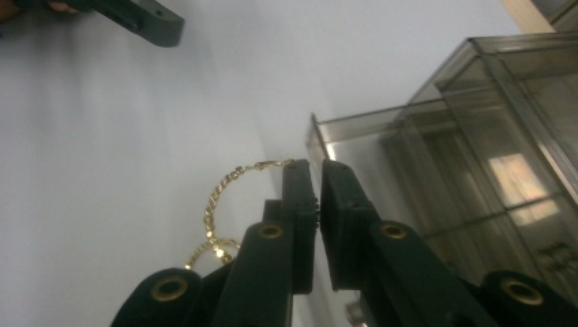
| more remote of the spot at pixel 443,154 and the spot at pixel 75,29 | The spot at pixel 75,29 |
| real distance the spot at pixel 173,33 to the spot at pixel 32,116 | 0.12 m |
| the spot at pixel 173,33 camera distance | 0.15 m |
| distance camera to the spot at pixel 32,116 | 0.19 m |
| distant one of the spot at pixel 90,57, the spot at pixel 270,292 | The spot at pixel 90,57 |
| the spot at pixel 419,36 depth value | 0.31 m |
